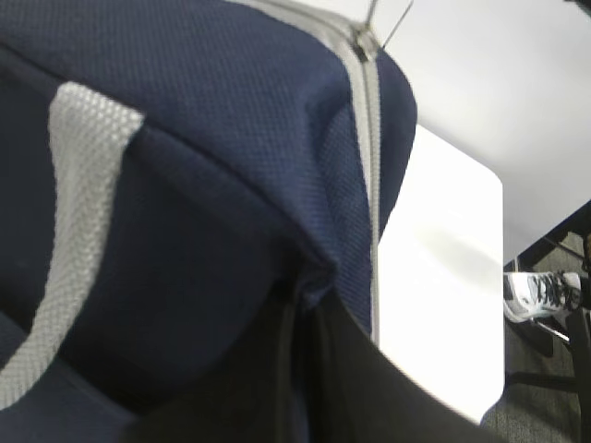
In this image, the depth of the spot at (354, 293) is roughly 12.0 cm.
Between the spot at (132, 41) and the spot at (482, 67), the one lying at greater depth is the spot at (482, 67).
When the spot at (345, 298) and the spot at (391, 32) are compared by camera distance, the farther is the spot at (391, 32).
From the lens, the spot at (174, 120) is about 9.6 cm away.
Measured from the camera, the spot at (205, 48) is 10.5 cm away.
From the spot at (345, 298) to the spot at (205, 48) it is 7.0 cm.
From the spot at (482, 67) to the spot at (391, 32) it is 14.0 cm.
